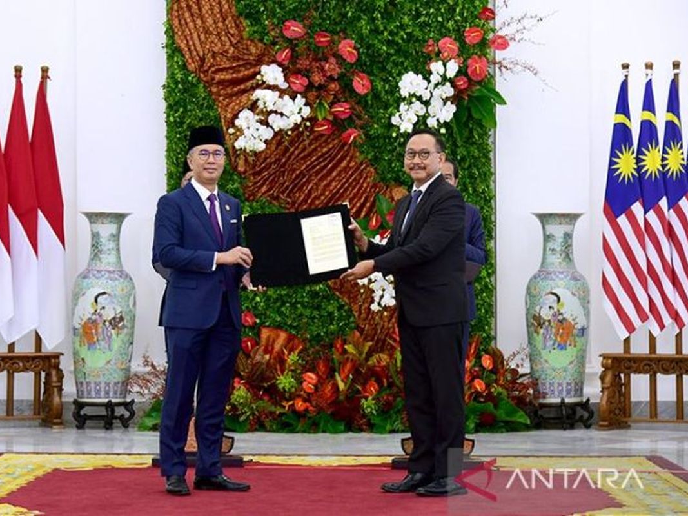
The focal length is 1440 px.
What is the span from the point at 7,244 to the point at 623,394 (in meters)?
4.47

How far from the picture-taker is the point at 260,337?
1035 cm

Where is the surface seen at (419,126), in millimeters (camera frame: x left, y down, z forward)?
(-530, -923, 10162)

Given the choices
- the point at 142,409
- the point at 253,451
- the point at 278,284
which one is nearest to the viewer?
the point at 278,284

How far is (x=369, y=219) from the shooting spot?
33.7 ft

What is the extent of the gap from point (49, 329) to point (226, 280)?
3.89 metres

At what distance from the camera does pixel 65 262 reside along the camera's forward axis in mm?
10629

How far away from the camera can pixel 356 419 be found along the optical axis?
387 inches

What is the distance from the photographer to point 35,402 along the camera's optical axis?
1028 cm

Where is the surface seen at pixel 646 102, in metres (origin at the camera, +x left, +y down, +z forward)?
(-2.14, -1.10, 10.26)

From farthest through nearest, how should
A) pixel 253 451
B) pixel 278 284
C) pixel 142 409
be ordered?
1. pixel 142 409
2. pixel 253 451
3. pixel 278 284

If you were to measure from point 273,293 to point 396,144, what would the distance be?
1.39 m

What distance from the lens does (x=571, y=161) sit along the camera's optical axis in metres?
10.6

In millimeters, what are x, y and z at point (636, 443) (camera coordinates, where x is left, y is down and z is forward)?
(-1854, 1174, 9167)

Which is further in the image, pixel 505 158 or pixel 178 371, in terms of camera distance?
pixel 505 158

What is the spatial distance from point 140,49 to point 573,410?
13.5 feet

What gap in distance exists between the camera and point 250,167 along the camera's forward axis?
1038 centimetres

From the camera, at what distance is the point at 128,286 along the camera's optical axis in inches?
395

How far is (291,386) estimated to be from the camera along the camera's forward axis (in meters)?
9.84

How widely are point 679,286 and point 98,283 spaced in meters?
4.05

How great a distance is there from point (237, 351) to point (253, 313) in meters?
3.58

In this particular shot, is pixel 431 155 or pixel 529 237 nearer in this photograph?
pixel 431 155
